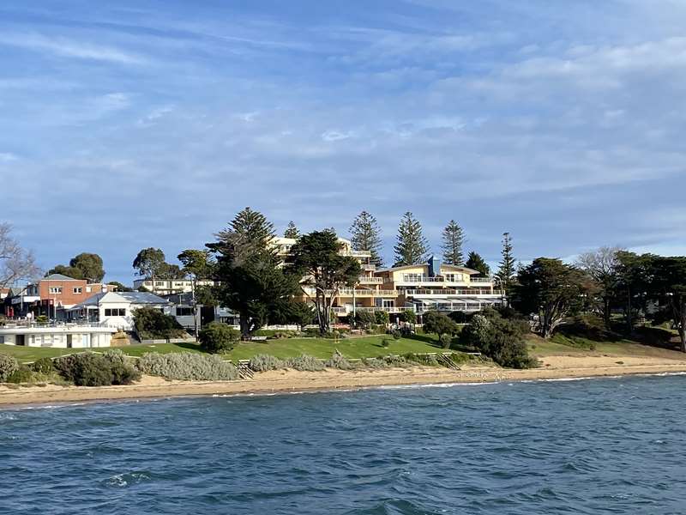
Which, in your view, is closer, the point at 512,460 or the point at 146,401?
the point at 512,460

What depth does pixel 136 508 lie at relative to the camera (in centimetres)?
2178

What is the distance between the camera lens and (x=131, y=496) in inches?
915

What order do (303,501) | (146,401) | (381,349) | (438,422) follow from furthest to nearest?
(381,349)
(146,401)
(438,422)
(303,501)

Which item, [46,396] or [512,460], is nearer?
[512,460]

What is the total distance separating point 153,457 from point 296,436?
7.04 metres

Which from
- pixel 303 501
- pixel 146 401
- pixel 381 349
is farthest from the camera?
pixel 381 349

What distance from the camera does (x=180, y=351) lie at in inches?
2255

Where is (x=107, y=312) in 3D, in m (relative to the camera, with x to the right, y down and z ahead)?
(-22.99, 5.32, 72.62)

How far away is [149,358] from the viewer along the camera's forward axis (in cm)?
5275

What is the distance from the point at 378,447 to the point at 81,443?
41.4 ft

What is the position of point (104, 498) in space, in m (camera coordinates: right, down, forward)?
(-7.39, 7.44, 23.02)

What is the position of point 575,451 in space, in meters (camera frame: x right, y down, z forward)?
(9.69, 8.05, 30.97)

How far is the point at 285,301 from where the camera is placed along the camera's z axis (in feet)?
221

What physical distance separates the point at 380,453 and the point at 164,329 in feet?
136

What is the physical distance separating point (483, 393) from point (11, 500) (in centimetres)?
3536

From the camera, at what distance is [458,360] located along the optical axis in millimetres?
67062

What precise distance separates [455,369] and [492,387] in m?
9.05

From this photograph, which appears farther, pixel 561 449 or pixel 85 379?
pixel 85 379

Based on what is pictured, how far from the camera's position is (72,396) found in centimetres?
4506

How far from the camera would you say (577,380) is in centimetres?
6197

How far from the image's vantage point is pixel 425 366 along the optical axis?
64.0 metres

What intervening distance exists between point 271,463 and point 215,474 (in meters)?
2.59
